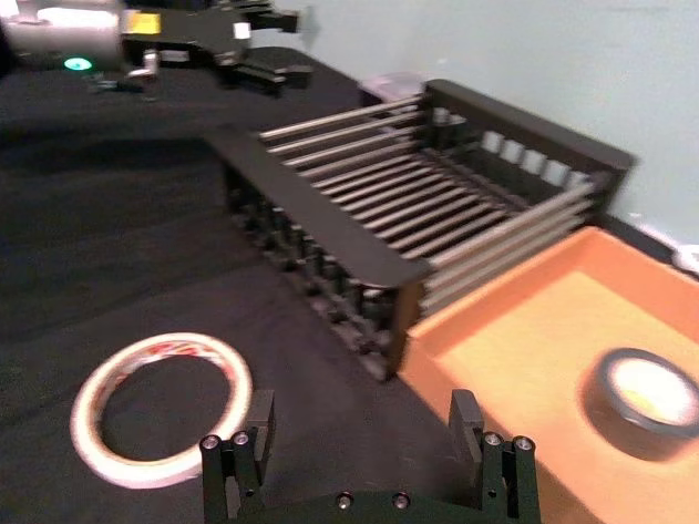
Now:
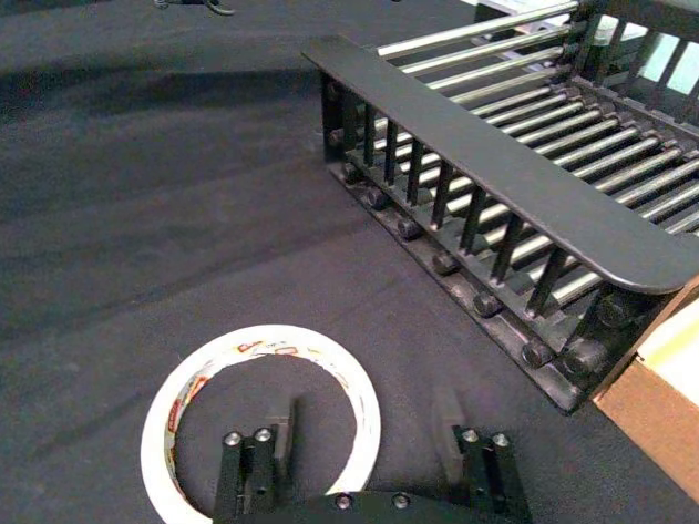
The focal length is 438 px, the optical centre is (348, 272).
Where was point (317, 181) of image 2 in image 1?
[222, 228]
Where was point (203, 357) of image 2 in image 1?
[122, 358]
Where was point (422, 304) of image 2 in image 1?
[292, 316]
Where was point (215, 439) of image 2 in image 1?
[131, 413]
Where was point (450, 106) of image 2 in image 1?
[298, 179]
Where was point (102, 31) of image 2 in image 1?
[38, 97]
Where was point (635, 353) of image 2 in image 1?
[405, 334]
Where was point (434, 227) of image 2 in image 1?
[303, 262]
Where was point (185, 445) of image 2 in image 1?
[110, 419]
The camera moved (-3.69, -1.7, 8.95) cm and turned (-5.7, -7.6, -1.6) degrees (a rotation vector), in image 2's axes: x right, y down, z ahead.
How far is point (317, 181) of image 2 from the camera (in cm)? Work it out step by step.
Match in image 1: (222, 228)
Lens distortion: small
With the camera's turn undone = (222, 228) rotated by (5.7, 7.6, 1.6) degrees = (283, 183)
Parallax in x = 283 - 317 = -34 px
Pixels from centre = 283 - 348 = -65 px
Depth = (focal length * move right - pixels from centre * move ahead) / parallax = (438 * (-3.69) - (-65) * 8.95) / (-34) = (-1616.22 - (-581.75)) / (-34) = -1034.47 / (-34) = 30.4 cm
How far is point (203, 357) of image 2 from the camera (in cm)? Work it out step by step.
Match in image 1: (122, 358)
Lens distortion: small
With the camera's turn undone = (122, 358) rotated by (5.7, 7.6, 1.6) degrees = (192, 305)
Parallax in y = 305 - 357 = -52 px
Pixels from centre = 305 - 272 = 33 px
Depth = (focal length * move down - pixels from centre * move ahead) / parallax = (438 * (-1.7) - 33 * 8.95) / (-52) = (-744.6 - 295.35) / (-52) = -1039.95 / (-52) = 20.0 cm
